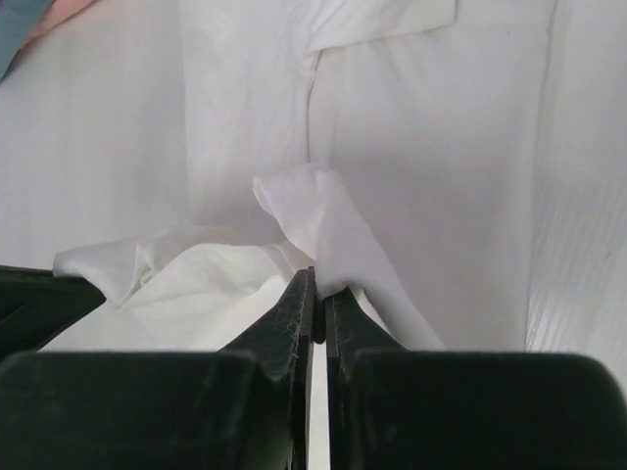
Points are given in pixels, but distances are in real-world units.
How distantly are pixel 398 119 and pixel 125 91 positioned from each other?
247mm

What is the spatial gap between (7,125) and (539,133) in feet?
1.786

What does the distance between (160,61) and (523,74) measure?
0.863 ft

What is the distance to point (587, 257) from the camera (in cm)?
18.7

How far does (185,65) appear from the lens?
31.6cm

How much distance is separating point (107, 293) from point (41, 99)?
1.035 feet

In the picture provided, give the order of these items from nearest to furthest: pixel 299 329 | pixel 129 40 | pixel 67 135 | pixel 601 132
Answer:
pixel 299 329 → pixel 601 132 → pixel 129 40 → pixel 67 135

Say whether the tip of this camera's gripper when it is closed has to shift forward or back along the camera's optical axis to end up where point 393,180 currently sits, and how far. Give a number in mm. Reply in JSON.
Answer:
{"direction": "forward", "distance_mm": 86}

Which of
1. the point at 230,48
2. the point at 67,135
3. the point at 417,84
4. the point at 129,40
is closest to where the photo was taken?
the point at 417,84

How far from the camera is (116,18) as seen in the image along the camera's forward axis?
0.355 metres

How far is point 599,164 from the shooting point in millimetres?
181

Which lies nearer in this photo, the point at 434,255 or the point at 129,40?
the point at 434,255

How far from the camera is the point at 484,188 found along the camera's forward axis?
20.9 cm

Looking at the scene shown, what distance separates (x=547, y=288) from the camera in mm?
198

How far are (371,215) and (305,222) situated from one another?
0.105 metres

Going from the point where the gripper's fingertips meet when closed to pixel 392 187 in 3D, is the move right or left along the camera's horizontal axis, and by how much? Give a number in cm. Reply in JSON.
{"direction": "right", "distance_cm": 4.2}

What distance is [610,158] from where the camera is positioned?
178 millimetres

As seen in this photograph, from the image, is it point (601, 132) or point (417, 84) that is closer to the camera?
point (601, 132)

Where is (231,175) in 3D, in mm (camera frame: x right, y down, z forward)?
(-58, -42, 302)

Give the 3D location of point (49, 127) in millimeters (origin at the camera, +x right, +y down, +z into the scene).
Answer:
(-267, -109, 436)

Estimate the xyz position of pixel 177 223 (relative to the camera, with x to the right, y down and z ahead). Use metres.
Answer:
(-0.108, -0.009, 0.342)

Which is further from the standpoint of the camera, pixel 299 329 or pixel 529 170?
pixel 529 170

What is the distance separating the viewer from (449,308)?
22.6cm

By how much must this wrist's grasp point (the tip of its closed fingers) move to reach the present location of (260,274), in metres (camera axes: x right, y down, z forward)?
(-0.026, 0.000, 0.041)

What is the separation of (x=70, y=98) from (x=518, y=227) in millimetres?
410

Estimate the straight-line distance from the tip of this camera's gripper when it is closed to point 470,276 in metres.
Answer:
0.105

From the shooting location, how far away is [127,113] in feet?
1.184
